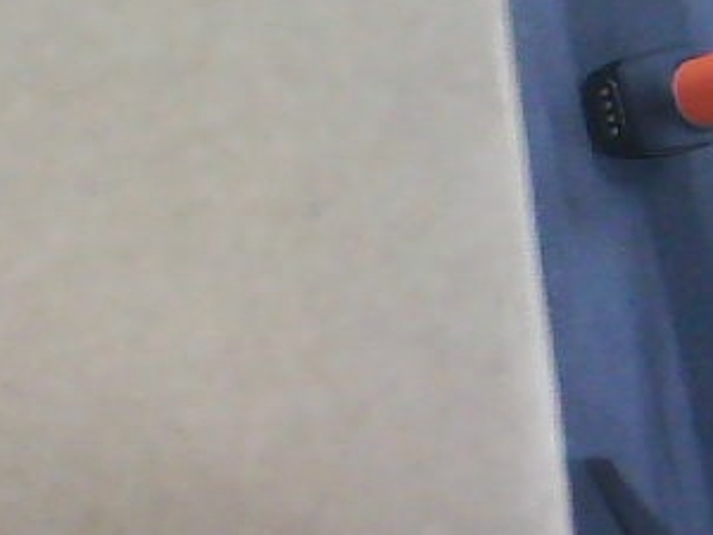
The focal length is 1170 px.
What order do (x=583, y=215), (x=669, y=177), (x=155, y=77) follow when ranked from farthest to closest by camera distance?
(x=669, y=177)
(x=583, y=215)
(x=155, y=77)

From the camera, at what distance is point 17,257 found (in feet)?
0.228

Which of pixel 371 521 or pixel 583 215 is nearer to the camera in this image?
pixel 371 521

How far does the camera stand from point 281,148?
0.234ft

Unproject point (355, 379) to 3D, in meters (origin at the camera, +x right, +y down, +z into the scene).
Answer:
(0.000, 0.007, 0.073)

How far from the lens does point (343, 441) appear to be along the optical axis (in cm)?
7.4

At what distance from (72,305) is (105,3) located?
19mm

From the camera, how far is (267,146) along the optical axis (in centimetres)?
7.1

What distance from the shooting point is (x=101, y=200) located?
0.070 metres

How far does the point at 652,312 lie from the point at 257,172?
0.528 metres

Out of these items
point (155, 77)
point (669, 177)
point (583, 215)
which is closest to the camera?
point (155, 77)

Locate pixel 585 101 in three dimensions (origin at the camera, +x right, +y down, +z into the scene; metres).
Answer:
(0.104, -0.077, 0.560)

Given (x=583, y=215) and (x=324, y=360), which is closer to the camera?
(x=324, y=360)

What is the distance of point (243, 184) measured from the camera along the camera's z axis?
7.1cm

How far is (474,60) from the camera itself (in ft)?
0.241

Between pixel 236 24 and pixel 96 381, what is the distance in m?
0.024

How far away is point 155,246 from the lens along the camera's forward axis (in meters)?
0.071

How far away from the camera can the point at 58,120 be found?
0.069m

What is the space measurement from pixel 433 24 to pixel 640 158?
535mm

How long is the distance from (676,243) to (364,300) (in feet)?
1.803

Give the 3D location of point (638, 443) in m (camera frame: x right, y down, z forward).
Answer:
(0.123, 0.078, 0.557)

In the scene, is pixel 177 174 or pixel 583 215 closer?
pixel 177 174
